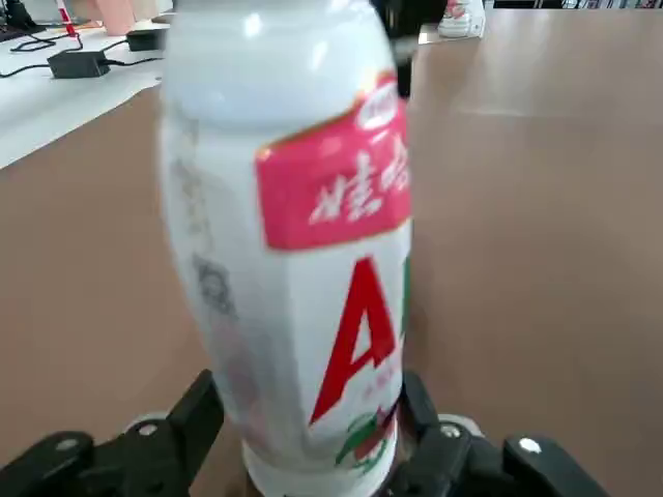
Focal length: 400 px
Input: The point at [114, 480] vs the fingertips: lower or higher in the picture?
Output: Lower
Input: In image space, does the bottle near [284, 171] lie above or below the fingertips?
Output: Above
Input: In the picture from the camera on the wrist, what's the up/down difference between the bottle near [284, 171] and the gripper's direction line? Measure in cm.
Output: Up by 7.5 centimeters
